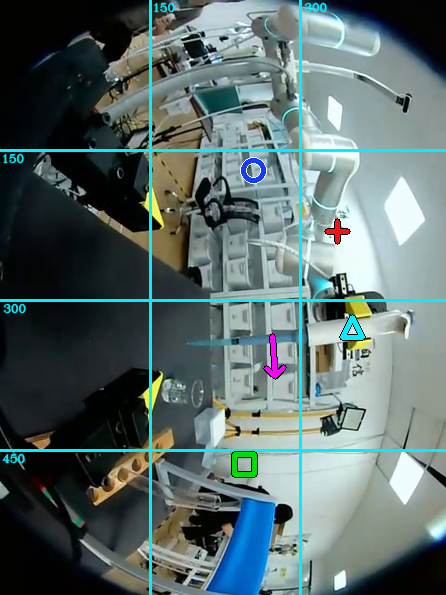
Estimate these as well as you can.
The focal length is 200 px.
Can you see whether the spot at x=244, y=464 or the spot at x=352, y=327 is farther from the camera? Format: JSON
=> {"result": "spot at x=244, y=464"}
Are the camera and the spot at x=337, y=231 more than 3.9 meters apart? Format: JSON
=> {"result": false}
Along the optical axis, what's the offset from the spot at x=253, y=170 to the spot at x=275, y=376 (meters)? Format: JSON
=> {"result_m": -0.53}
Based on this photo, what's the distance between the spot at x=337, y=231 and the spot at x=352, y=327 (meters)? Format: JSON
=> {"result_m": 2.79}
